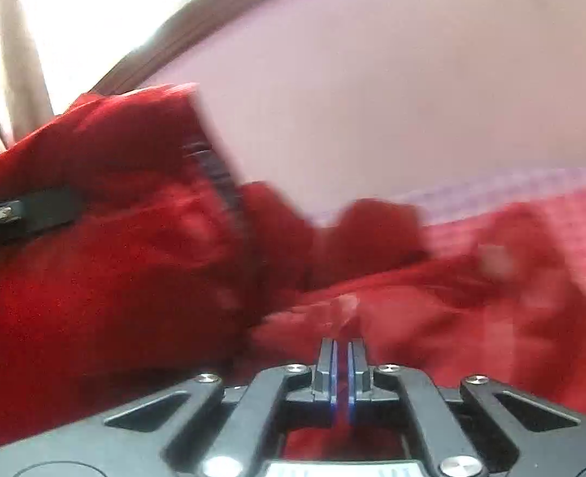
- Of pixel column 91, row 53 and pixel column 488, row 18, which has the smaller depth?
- pixel column 488, row 18
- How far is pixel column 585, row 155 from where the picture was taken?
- roughly 0.323 m
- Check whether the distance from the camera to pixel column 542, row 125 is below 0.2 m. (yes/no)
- no
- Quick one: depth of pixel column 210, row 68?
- roughly 0.525 m
